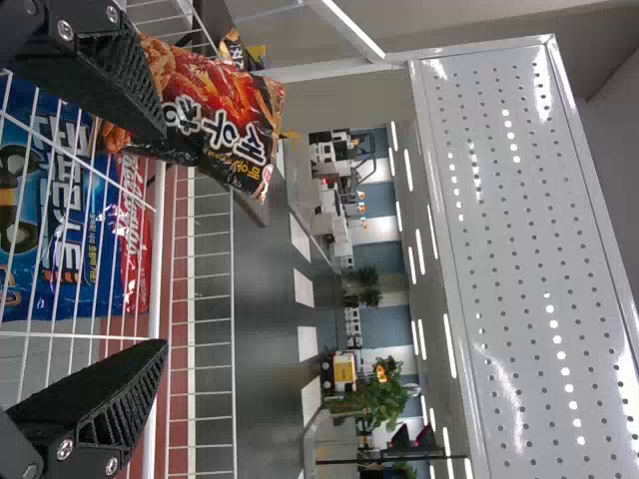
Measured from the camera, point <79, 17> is 9.4 centimeters away.
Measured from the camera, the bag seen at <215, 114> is 44.4 centimeters away.
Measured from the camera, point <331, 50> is 194.5 centimeters away.
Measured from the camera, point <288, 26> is 188.7 centimeters away.
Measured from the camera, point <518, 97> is 49.1 centimeters away.
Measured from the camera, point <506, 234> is 44.6 centimeters away.
